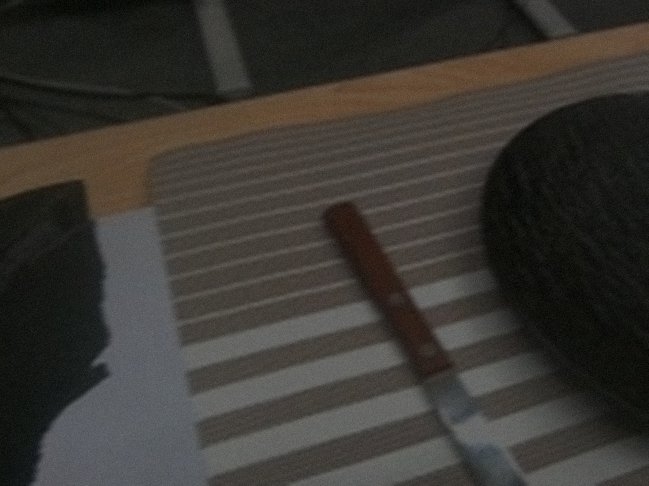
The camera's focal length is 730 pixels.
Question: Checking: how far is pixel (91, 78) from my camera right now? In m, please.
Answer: About 1.572 m.

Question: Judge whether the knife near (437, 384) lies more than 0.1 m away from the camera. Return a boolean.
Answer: True

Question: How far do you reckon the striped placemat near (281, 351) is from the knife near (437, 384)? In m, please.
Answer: About 0.063 m.

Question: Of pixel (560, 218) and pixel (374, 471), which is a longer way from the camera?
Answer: Pixel (560, 218).

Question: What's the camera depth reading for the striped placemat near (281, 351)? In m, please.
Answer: About 0.293 m.

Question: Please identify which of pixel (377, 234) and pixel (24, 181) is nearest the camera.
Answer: Pixel (377, 234).

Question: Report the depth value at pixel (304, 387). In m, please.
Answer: About 0.280 m.

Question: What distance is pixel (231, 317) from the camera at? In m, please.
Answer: About 0.305 m.

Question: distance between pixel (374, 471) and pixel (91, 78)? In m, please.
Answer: About 1.478 m.

